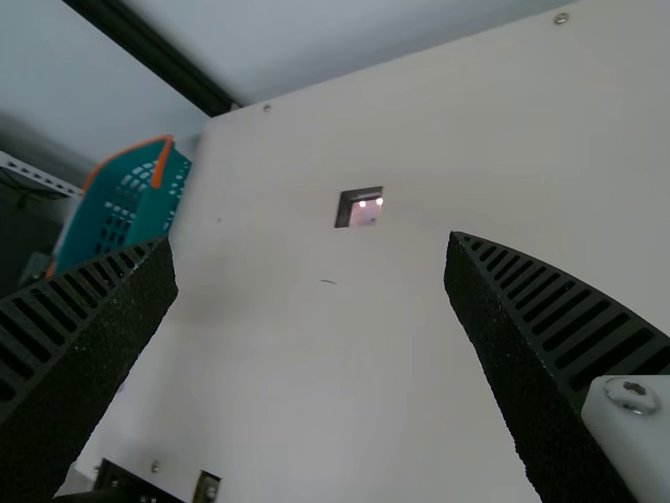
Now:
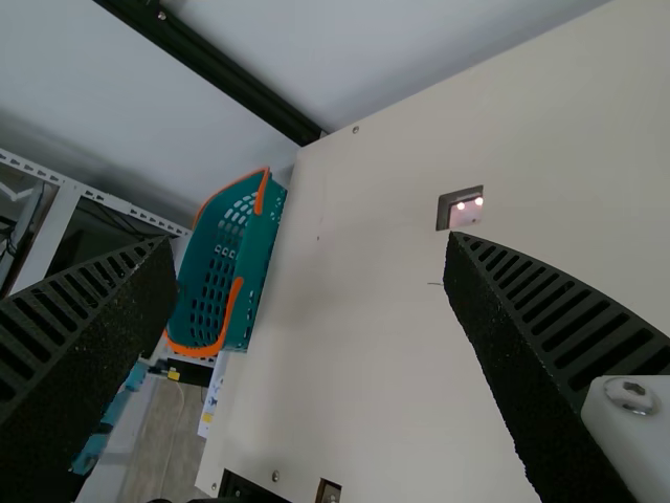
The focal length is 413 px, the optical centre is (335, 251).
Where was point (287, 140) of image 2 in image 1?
[194, 108]
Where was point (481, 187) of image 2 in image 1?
[380, 187]
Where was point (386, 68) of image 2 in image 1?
[303, 48]
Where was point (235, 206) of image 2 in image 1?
[133, 173]
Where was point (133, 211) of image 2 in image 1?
[12, 164]
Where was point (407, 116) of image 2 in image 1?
[320, 103]
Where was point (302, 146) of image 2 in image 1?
[210, 116]
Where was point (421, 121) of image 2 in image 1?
[332, 110]
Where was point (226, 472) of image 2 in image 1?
[105, 461]
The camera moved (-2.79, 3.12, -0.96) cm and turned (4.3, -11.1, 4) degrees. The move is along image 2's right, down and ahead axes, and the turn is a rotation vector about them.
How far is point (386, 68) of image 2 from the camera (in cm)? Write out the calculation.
Same point in image 1: (303, 48)
Lens distortion: small
Corrected for the turn = (303, 48) rotated by (-4.3, 11.1, -4) degrees = (370, 85)
Disparity in y = 85 - 68 = 17 px
Pixels from centre = 85 - 251 = -166 px
Depth = (focal length · move down - pixels from centre · move ahead) / disparity = (413 · 3.12 - (-166) · (-0.96)) / 17 = (1288.56 - 159.36) / 17 = 1129.2 / 17 = 66.4 cm
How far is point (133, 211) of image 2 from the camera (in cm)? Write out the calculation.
Same point in image 1: (12, 164)
Lens distortion: small
Corrected for the turn = (12, 164) rotated by (-4.3, 11.1, -4) degrees = (124, 221)
Disparity in y = 221 - 211 = 10 px
Pixels from centre = 221 - 251 = -30 px
Depth = (focal length · move down - pixels from centre · move ahead) / disparity = (413 · 3.12 - (-30) · (-0.96)) / 10 = (1288.56 - 28.8) / 10 = 1259.76 / 10 = 126.0 cm
